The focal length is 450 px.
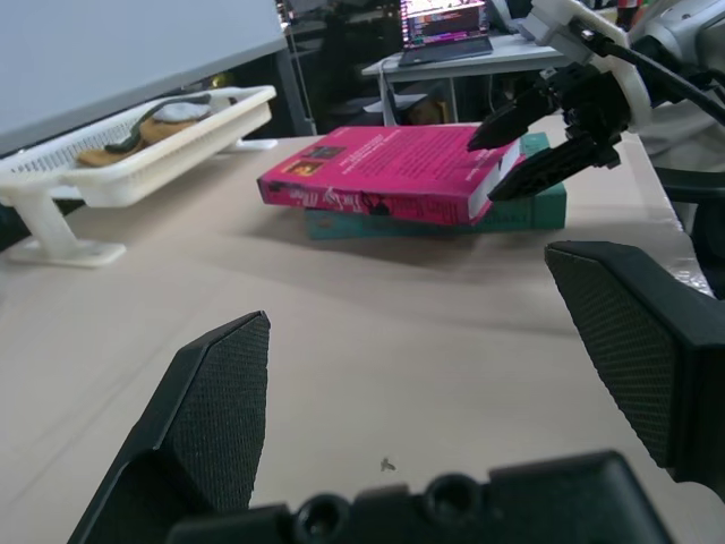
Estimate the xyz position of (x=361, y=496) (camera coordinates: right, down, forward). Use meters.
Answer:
(0.000, 0.027, 0.053)

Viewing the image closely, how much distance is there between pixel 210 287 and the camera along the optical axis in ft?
1.326

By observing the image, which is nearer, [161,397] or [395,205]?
[161,397]

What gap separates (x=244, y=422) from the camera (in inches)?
3.31

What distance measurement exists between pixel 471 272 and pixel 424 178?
0.308ft

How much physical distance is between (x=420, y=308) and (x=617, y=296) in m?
0.240

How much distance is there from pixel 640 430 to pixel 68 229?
0.584 metres

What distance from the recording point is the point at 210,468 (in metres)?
0.070

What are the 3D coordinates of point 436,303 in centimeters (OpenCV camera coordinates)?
(5.3, 2.0, 31.9)

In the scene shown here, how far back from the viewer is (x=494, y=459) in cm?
21.9

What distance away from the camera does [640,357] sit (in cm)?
7.0

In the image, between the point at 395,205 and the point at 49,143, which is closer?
the point at 395,205

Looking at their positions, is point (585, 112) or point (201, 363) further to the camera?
point (585, 112)

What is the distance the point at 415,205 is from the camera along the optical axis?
0.367 meters

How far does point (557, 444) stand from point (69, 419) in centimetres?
30.4

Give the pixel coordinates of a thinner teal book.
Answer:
(536, 211)

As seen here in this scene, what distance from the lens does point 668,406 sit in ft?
0.215

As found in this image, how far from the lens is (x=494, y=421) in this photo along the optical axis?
237 millimetres
